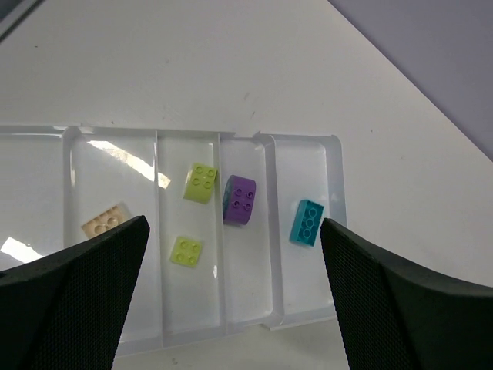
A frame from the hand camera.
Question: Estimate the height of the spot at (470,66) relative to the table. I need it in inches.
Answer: Relative to the table, the height of the spot at (470,66) is 3.8 inches.

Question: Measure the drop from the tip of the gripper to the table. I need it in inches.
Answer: To bring its tips level with the table, the hand must descend 10.8 inches.

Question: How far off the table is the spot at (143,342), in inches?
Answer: Measured up from the table, the spot at (143,342) is at 0.6 inches.

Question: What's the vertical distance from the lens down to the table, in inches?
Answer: The lens's height over the table is 16.5 inches.

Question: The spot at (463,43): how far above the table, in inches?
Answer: The spot at (463,43) is 4.4 inches above the table.

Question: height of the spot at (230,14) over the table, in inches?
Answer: The spot at (230,14) is 0.0 inches above the table.

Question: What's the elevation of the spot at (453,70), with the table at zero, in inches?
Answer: Relative to the table, the height of the spot at (453,70) is 2.8 inches.

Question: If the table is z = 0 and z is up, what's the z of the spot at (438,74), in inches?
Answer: Relative to the table, the height of the spot at (438,74) is 1.9 inches.

